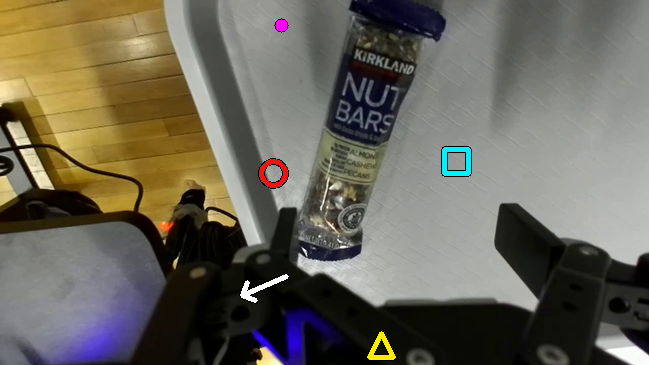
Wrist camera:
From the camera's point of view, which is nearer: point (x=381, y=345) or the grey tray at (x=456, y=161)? point (x=381, y=345)
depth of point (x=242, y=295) 10.4 cm
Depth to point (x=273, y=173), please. 22.6 cm
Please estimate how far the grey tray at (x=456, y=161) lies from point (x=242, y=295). 15.6 cm
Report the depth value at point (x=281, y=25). 18.9 cm
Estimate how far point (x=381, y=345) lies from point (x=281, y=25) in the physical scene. 16.5 cm
